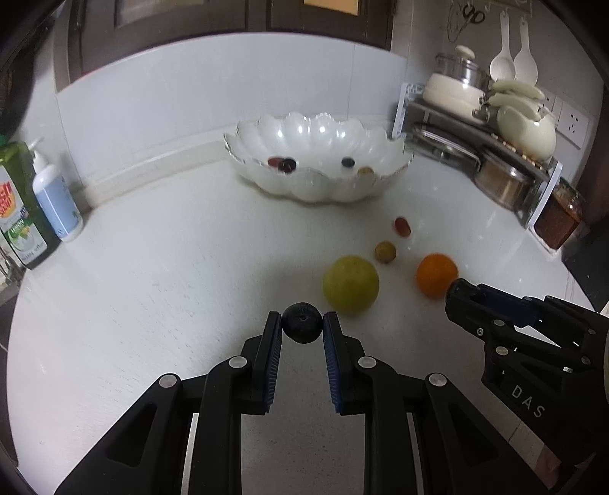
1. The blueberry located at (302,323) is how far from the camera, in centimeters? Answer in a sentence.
The distance from the camera to the blueberry located at (302,323) is 12.0 centimeters.
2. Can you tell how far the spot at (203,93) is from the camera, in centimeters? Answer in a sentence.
By my estimate, the spot at (203,93) is 30.8 centimeters from the camera.
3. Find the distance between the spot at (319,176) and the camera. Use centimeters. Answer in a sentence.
The camera sees the spot at (319,176) at a depth of 22.8 centimeters.
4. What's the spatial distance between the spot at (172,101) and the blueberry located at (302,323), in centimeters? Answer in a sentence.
The actual distance between the spot at (172,101) and the blueberry located at (302,323) is close to 41.2 centimeters.
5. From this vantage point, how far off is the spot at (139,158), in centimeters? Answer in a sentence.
The depth at the spot at (139,158) is 32.2 centimeters.
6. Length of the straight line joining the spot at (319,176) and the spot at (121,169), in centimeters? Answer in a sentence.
Measured point to point, the spot at (319,176) and the spot at (121,169) are 36.7 centimeters apart.
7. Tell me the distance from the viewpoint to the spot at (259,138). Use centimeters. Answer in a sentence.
The spot at (259,138) appears at a camera distance of 37.5 centimeters.
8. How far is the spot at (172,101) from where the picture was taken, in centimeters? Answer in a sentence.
From the lens, the spot at (172,101) is about 28.9 centimeters away.
